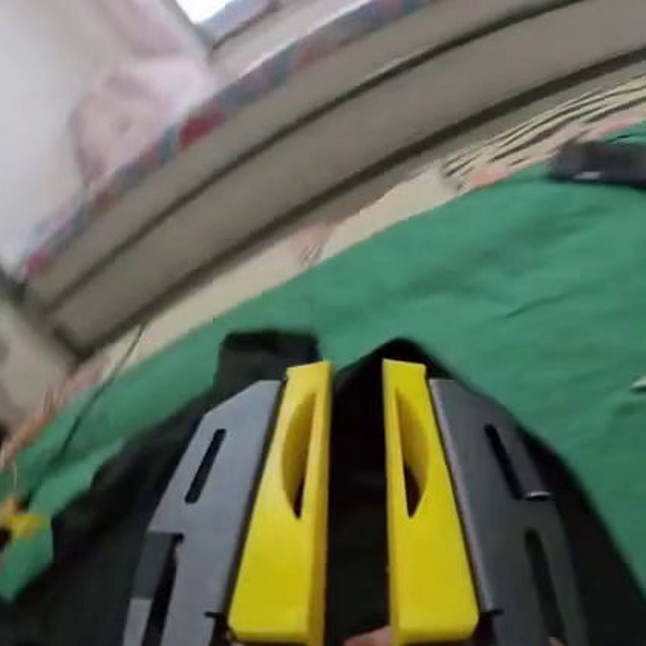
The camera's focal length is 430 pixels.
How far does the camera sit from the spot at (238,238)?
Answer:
65 inches.
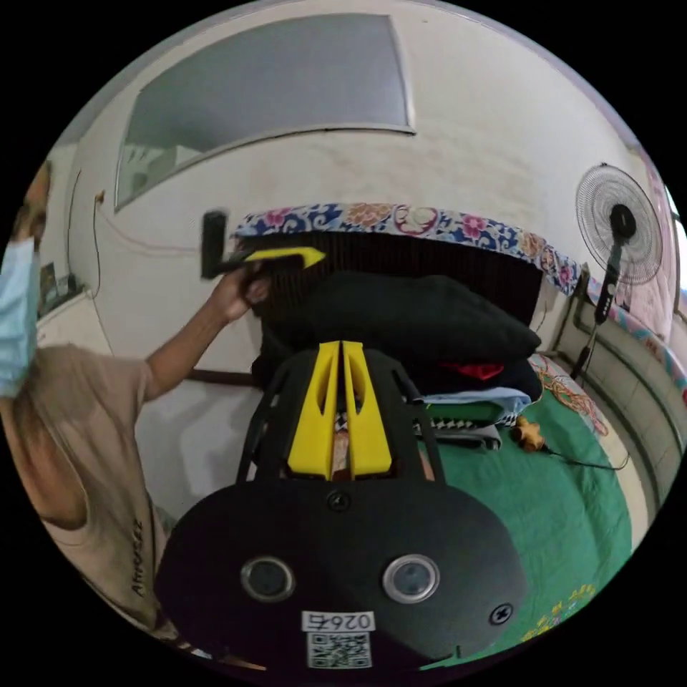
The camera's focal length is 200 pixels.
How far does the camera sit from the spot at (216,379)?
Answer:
64 inches.
